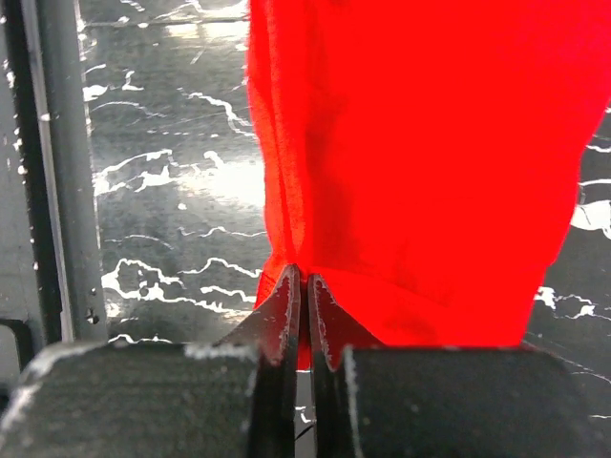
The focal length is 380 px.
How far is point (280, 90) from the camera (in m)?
0.152
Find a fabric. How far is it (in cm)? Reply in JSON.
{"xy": [425, 128], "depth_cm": 16.5}
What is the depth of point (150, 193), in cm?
20.3
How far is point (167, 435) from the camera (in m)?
0.029
